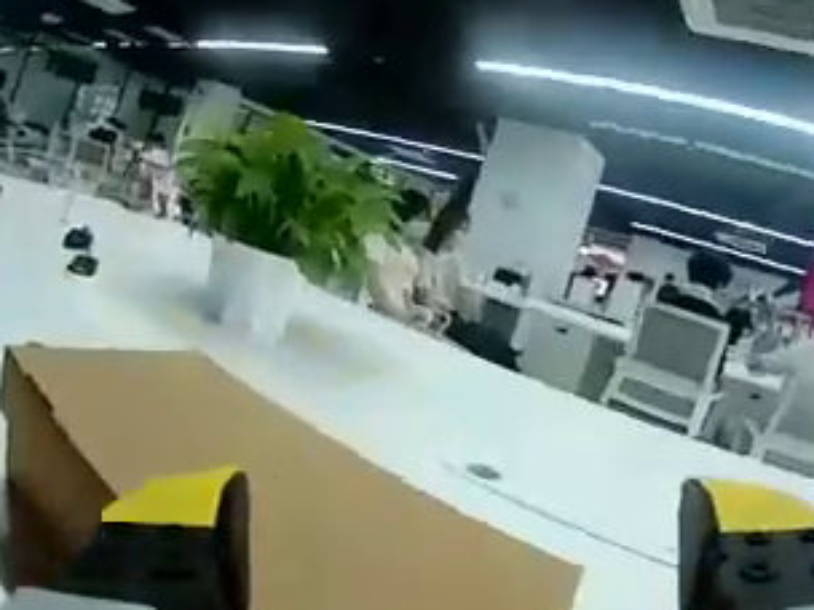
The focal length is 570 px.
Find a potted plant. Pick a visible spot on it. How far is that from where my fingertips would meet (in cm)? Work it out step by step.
Where the fingertips would meet: pixel (494, 462), depth ≈ 12.8 cm
Potted plant: pixel (290, 210), depth ≈ 78.5 cm
Ahead = object depth - fingertip depth = 78.5 - 12.8 = 65.7 cm
Right of the fingertips ≈ -23.6 cm
Down from the fingertips ≈ -8.8 cm
Distance = √(ahead² + right² + down²) = √(65.7² + (-23.6)² + (-8.8)²) = 70.4 cm
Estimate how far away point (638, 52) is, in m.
3.332
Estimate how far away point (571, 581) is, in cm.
22.6
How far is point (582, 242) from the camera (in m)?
5.219
